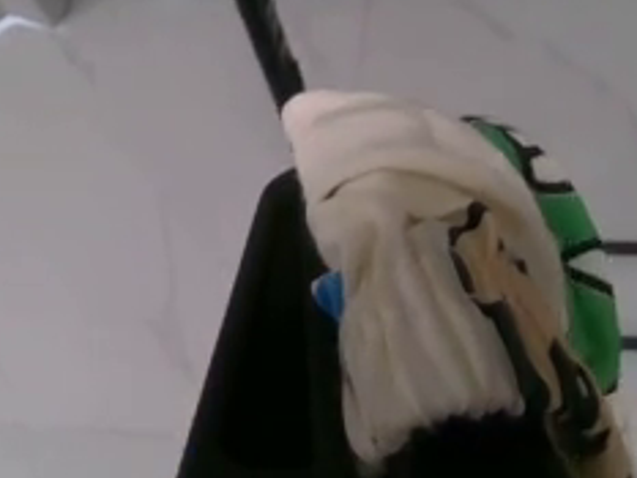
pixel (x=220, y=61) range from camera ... 160 cm
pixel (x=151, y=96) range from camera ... 159 cm
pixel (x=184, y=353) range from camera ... 134 cm
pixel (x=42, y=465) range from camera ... 130 cm
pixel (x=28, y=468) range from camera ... 130 cm
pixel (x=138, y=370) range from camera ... 134 cm
